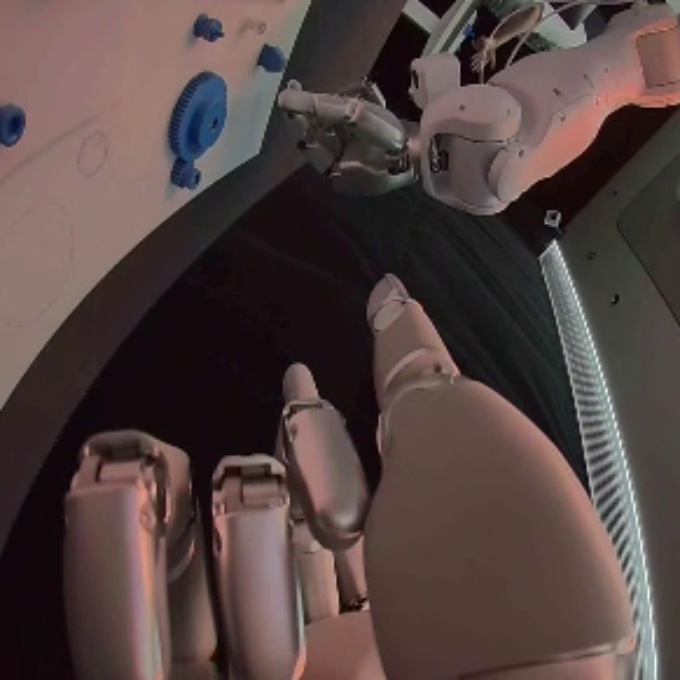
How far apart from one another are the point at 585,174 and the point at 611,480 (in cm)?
208.8

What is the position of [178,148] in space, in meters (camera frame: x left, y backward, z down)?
(0.129, -0.228, -0.126)

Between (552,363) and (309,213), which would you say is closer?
(309,213)

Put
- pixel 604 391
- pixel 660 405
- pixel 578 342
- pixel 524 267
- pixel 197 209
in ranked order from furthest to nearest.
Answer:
1. pixel 524 267
2. pixel 578 342
3. pixel 604 391
4. pixel 660 405
5. pixel 197 209

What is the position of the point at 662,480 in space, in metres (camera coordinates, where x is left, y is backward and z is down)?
(-1.371, -0.824, 0.404)

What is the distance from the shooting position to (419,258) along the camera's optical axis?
1.296m

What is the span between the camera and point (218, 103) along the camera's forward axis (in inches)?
9.13

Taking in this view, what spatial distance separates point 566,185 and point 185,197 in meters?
2.937

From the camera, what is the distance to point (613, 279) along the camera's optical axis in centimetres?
157.9

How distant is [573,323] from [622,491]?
1.082 m

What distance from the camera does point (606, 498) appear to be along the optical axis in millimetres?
1052

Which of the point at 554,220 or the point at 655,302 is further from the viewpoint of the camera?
the point at 554,220

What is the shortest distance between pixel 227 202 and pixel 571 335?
2.186 meters

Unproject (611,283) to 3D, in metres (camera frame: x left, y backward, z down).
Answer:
(-1.732, -1.589, -0.394)

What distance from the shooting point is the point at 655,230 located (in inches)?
53.05

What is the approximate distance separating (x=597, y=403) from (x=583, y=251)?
3.818 feet

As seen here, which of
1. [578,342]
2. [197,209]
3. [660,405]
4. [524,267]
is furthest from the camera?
[524,267]

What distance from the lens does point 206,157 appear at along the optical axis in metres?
0.294

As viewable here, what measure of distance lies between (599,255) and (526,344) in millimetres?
1059

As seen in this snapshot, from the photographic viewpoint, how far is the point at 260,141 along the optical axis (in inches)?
15.14

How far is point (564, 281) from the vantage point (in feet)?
6.834

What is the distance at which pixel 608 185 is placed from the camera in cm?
195.1

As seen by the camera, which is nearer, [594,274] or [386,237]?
[386,237]
